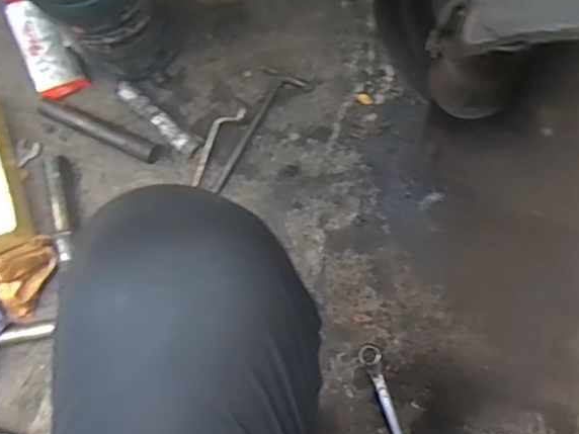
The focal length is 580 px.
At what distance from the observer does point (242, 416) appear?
282 millimetres

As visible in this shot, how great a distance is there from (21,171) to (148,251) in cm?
58.3

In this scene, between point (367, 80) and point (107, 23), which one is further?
point (367, 80)

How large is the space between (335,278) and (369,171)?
148mm

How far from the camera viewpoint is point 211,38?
0.80 m

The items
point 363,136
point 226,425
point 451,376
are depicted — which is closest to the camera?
point 226,425

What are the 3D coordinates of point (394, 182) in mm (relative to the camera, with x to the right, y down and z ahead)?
(137, -44, 740)

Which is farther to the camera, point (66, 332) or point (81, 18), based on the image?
point (81, 18)

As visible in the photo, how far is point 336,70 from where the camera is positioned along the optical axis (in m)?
0.78

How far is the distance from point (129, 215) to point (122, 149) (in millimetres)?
496

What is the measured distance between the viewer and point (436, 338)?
693 millimetres

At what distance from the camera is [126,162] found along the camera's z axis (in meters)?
0.79

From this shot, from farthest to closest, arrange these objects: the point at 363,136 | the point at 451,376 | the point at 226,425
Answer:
the point at 363,136 → the point at 451,376 → the point at 226,425

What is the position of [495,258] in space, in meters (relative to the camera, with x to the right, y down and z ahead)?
(0.257, 0.052, 0.692)

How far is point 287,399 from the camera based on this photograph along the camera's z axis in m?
0.30

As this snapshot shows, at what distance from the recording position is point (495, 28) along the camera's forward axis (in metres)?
0.23

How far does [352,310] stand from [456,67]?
438 mm

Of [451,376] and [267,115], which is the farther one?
[267,115]

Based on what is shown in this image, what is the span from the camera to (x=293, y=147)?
768 millimetres

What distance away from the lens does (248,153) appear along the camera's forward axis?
767mm

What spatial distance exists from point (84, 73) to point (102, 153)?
0.11 meters

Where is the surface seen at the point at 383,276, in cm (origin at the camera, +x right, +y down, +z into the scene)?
(11.9, 7.5, 71.7)

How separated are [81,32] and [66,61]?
0.475 feet
